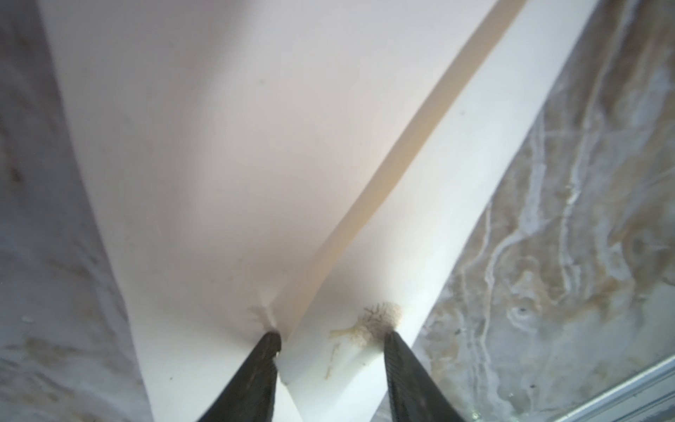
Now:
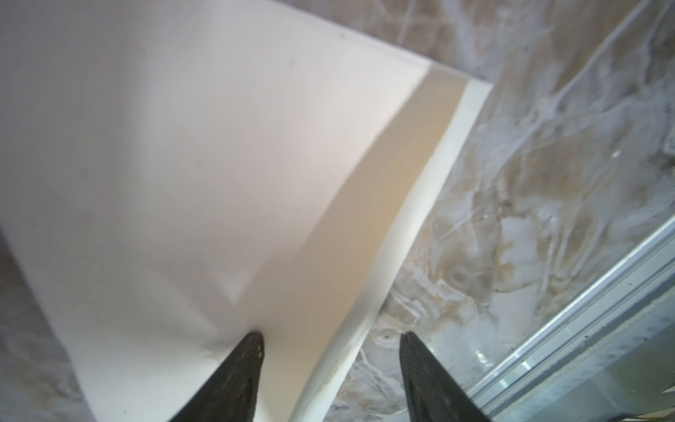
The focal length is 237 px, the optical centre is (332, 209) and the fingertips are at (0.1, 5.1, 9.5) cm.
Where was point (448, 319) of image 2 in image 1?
[594, 305]
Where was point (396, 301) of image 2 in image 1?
[558, 260]
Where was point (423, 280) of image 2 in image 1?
[601, 238]
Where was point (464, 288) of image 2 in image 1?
[634, 264]
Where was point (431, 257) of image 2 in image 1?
[626, 206]
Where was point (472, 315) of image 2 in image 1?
[621, 309]
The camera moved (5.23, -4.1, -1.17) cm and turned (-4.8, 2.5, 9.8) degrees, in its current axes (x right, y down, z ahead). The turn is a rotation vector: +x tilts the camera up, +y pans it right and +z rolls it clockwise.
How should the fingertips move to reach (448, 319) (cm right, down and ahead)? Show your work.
In image 1: (594, 305)
Lens distortion: small
Without the rotation = (594, 305) rotated by (4.8, -2.5, -9.8) degrees = (577, 237)
Disparity in x = 577 − 448 = 129 px
Pixels from centre = 577 − 332 = 245 px
Depth = (focal length × move right − pixels from centre × move ahead) ÷ disparity = (237 × 5.23 − 245 × (-1.17)) ÷ 129 = (1239.51 − (-286.65)) ÷ 129 = 1526.16 ÷ 129 = 11.8 cm
Right of the camera ≈ 5.8 cm
Down from the camera ≈ 5.1 cm
Offset = (right, down, depth) − fingertips = (5.8, 5.1, 11.8) − (0.1, 5.1, 9.5) = (5.7, 0.0, 2.3) cm
Is that point where the fingertips would close? no
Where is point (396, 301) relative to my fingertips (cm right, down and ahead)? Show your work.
In image 1: (558, 260)
Lens distortion: small
Without the rotation = (558, 260) rotated by (4.8, -2.5, -9.8) degrees = (541, 202)
Disparity in x = 541 − 396 = 145 px
Pixels from centre = 541 − 332 = 209 px
Depth = (focal length × move right − pixels from centre × move ahead) ÷ disparity = (237 × 5.23 − 209 × (-1.17)) ÷ 145 = (1239.51 − (-244.53)) ÷ 145 = 1484.04 ÷ 145 = 10.2 cm
Right of the camera ≈ 2.8 cm
Down from the camera ≈ 3.7 cm
Offset = (right, down, depth) − fingertips = (2.8, 3.7, 10.2) − (0.1, 5.1, 9.5) = (2.7, -1.4, 0.7) cm
Is that point where the fingertips would close? maybe
